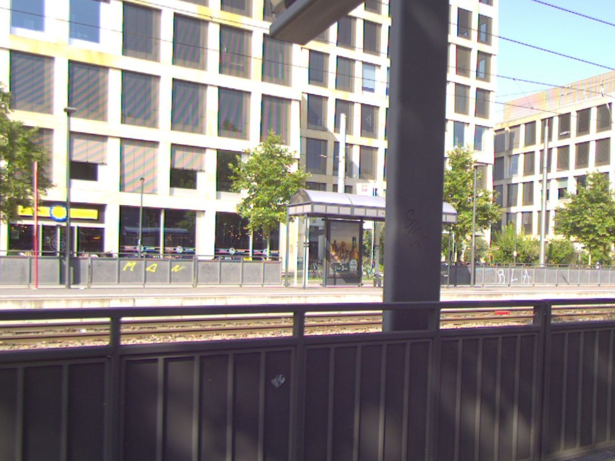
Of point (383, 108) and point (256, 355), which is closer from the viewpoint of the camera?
point (383, 108)

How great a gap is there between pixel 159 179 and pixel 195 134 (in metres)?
3.42

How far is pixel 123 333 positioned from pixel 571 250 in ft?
198

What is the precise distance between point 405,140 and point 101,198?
1295 inches

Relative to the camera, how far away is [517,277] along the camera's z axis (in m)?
23.0

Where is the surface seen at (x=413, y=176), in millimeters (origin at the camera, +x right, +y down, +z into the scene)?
(507, -245, 2698)

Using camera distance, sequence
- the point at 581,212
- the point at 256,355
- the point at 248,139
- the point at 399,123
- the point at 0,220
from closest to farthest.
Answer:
the point at 399,123 → the point at 256,355 → the point at 0,220 → the point at 248,139 → the point at 581,212

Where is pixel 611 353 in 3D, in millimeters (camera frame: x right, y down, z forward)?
(1786, 697, 3163)

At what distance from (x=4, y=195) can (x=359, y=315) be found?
62.8 ft

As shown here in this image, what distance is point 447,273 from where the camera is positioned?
21297 millimetres

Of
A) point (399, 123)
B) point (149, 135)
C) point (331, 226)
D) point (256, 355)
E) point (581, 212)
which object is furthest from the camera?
point (581, 212)

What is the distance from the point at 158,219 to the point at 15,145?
1096 cm

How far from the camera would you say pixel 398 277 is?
2685 mm

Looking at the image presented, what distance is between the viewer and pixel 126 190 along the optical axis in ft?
111

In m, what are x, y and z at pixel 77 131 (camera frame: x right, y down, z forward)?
(-12.60, -5.21, 33.13)

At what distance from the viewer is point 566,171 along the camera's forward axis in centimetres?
6588

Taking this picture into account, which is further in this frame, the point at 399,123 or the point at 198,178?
the point at 198,178

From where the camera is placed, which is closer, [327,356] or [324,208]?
[327,356]

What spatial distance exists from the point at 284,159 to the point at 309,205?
14661mm

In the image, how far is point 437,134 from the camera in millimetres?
2681

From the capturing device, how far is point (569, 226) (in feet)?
139

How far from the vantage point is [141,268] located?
16.7m

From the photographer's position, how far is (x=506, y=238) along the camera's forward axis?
152 ft
